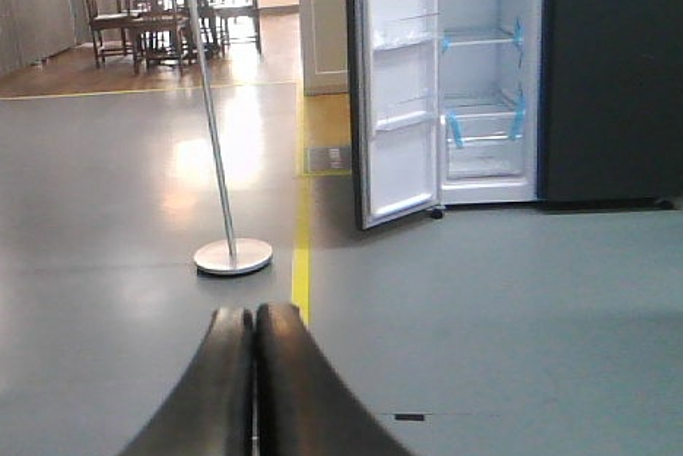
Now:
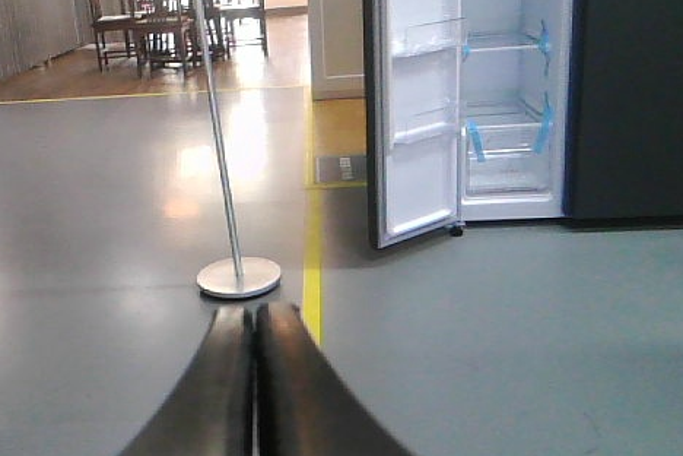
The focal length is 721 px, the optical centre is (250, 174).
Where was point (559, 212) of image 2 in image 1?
[533, 196]
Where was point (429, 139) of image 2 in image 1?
[410, 127]
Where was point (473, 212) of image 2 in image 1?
[452, 196]
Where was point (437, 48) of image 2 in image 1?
[415, 42]
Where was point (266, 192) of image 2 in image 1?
[259, 180]
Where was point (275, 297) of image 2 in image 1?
[266, 274]
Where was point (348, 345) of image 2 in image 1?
[333, 315]
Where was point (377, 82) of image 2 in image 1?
[359, 73]
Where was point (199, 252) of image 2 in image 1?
[195, 234]
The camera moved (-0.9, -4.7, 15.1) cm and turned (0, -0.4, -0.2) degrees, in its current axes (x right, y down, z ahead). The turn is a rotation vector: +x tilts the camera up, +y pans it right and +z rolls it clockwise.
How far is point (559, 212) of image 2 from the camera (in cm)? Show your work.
Same point in image 1: (533, 196)
Lens distortion: small
Corrected for the turn = (533, 196) rotated by (0, 0.4, 0.2) degrees = (539, 197)
Parallax in x = 539 - 559 = -20 px
Pixels from centre = 539 - 250 = 289 px
Depth = (focal length · move right - pixels from centre · move ahead) / parallax = (721 · (-0.9) - 289 · 15.1) / (-20) = (-648.9 - 4363.9) / (-20) = -5012.8 / (-20) = 250.6 cm
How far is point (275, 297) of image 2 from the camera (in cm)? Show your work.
Same point in image 1: (266, 274)
Lens distortion: small
Corrected for the turn = (266, 274) rotated by (0, 0.4, 0.2) degrees = (271, 274)
Parallax in y = 274 - 297 = -23 px
Pixels from centre = 274 - 174 = 100 px
Depth = (focal length · move down - pixels from centre · move ahead) / parallax = (721 · (-4.7) - 100 · 15.1) / (-23) = (-3388.7 - 1510) / (-23) = -4898.7 / (-23) = 213.0 cm
